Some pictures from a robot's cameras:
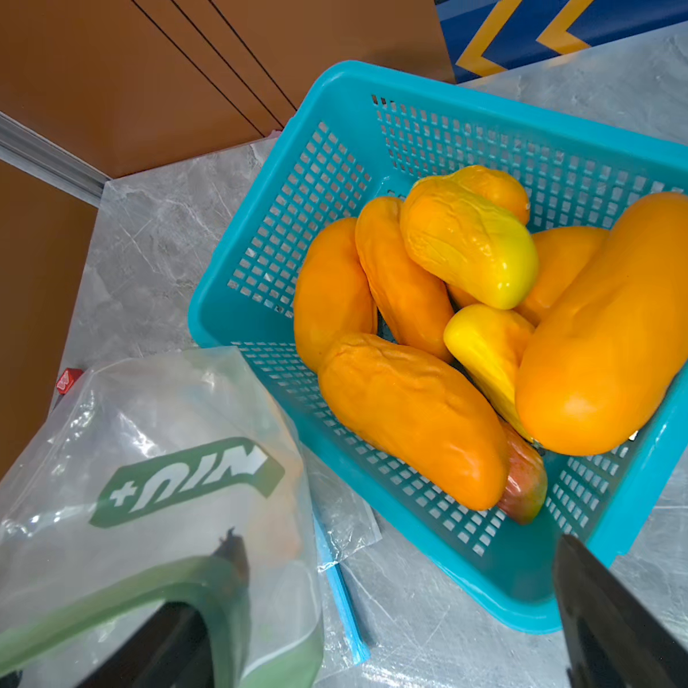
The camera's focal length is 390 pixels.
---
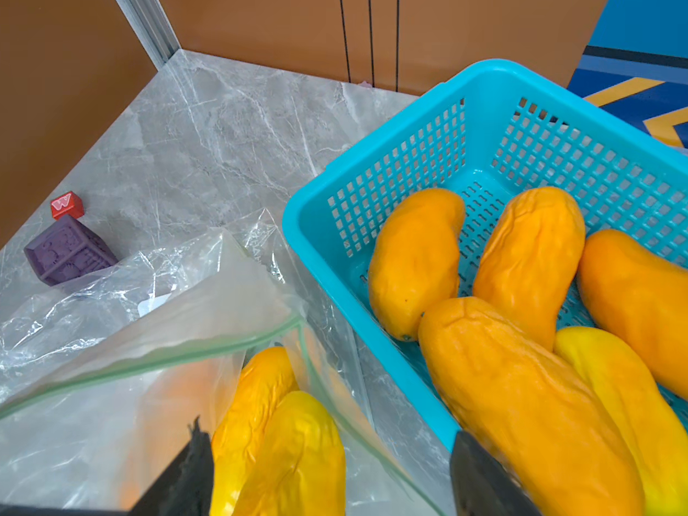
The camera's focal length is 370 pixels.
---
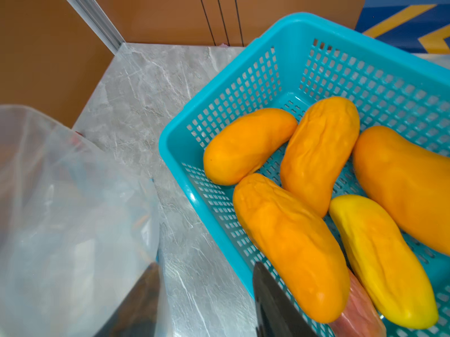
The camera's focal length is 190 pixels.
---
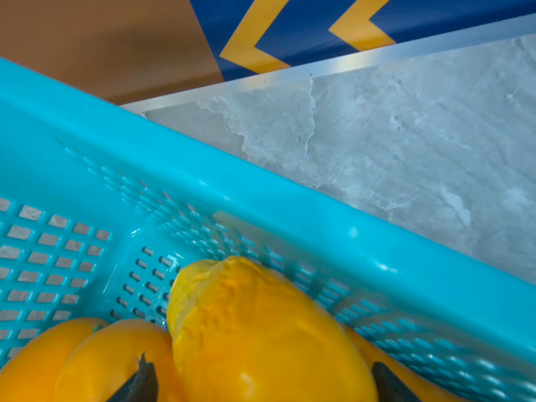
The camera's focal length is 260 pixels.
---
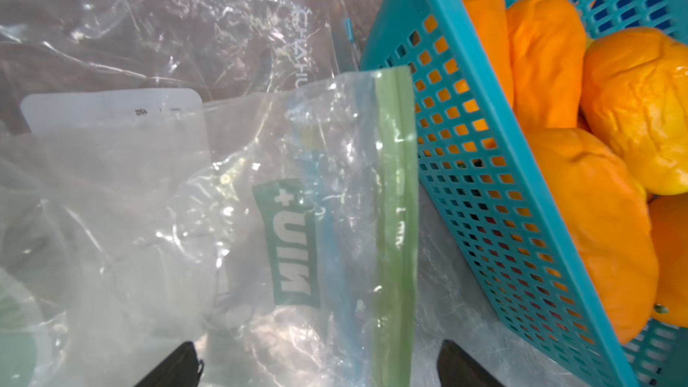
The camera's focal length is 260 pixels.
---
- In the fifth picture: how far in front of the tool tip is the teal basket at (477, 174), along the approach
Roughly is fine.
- 8 cm
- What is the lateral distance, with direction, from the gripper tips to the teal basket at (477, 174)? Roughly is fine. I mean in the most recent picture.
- Right by 9 cm
